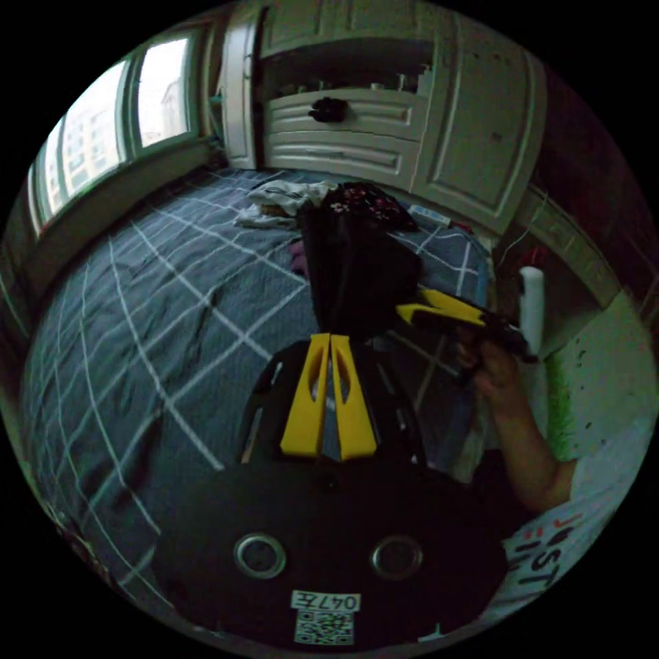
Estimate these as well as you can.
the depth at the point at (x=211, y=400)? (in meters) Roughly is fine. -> 0.31
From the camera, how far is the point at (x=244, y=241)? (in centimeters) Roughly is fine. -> 59
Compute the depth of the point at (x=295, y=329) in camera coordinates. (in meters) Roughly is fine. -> 0.41
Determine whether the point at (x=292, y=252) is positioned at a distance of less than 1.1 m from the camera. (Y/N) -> Y
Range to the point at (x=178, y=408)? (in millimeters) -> 288
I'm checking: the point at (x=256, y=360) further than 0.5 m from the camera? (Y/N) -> N
